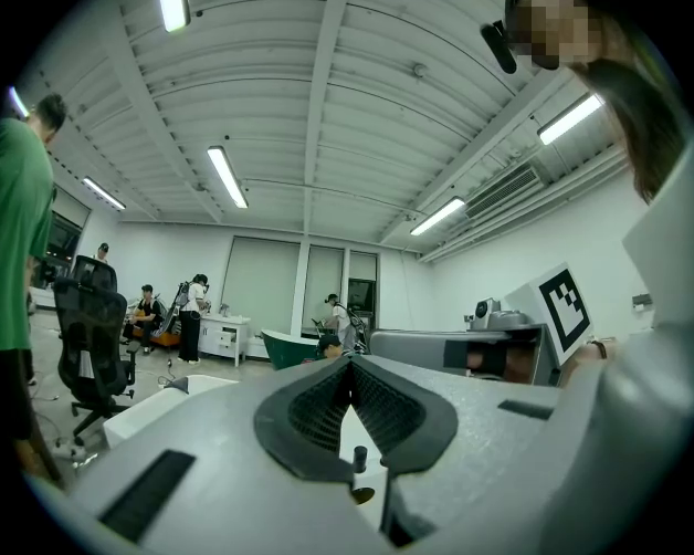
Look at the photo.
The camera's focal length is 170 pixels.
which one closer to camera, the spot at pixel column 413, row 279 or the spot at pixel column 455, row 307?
The spot at pixel column 455, row 307.
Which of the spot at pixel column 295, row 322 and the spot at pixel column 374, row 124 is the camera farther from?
The spot at pixel column 295, row 322.
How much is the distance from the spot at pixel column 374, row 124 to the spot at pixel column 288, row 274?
304 cm.
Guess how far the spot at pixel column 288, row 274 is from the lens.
348 cm.
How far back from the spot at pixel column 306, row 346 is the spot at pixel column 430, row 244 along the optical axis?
141 cm.
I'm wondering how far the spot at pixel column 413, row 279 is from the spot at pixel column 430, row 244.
97 cm.
